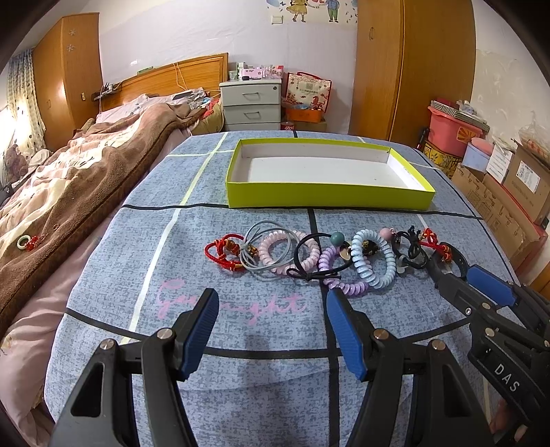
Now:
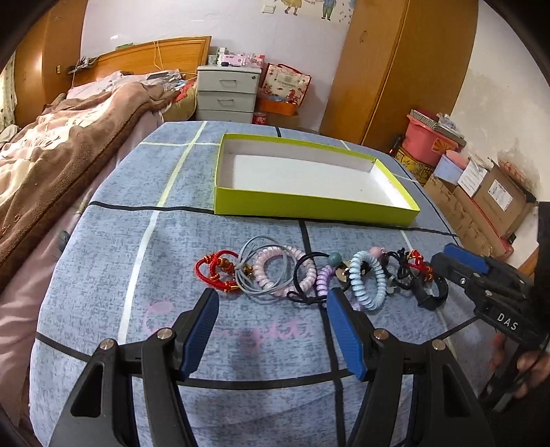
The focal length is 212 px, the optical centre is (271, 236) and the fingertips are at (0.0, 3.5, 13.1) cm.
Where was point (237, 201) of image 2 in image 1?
[247, 194]
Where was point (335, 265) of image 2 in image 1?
[339, 245]
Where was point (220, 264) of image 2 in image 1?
[226, 245]
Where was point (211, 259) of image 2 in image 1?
[219, 241]
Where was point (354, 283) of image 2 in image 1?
[355, 260]
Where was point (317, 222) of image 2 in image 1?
[326, 209]
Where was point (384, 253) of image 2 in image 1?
[393, 233]
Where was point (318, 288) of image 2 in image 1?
[320, 266]
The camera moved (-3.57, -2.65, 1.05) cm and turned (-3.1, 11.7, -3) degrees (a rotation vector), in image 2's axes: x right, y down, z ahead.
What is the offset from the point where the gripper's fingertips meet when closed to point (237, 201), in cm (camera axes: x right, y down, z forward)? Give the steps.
Match in image 1: (247, 194)
Lens distortion: small
Without the rotation = (247, 194) rotated by (3.1, -11.7, 3) degrees = (204, 177)
Parallax in x = 204 - 237 = -33 px
Pixels from centre = 204 - 271 = -67 px
Depth = (focal length * move right - pixels from centre * move ahead) / parallax = (212 * (-3.57) - (-67) * 1.05) / (-33) = (-756.84 - (-70.35)) / (-33) = -686.49 / (-33) = 20.8 cm
Right of the camera = (x - centre x) * depth / focal length = (237 - 271) * 20.8 / 212 = -3.3 cm
Down from the camera = (y - centre y) * depth / focal length = (201 - 236) * 20.8 / 212 = -3.4 cm
From the fingertips = (right, down, depth) - fingertips = (-3.3, -3.4, 20.8) - (0.0, 3.5, 13.1) = (-3.3, -6.9, 7.7) cm
Would the fingertips close on that exact spot? no
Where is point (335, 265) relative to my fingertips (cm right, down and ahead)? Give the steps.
Match in image 1: (339, 245)
Lens distortion: small
Without the rotation = (339, 245) rotated by (3.1, -11.7, 3) degrees = (293, 236)
Parallax in x = 293 - 335 = -42 px
Pixels from centre = 293 - 271 = 22 px
Depth = (focal length * move right - pixels from centre * move ahead) / parallax = (212 * (-3.57) - 22 * 1.05) / (-42) = (-756.84 - 23.1) / (-42) = -779.94 / (-42) = 18.6 cm
Right of the camera ~ 5.8 cm
Down from the camera ~ 2.6 cm
From the fingertips = (right, down, depth) - fingertips = (5.8, 2.6, 18.6) - (0.0, 3.5, 13.1) = (5.8, -0.9, 5.5) cm
Would the fingertips close on that exact spot? no
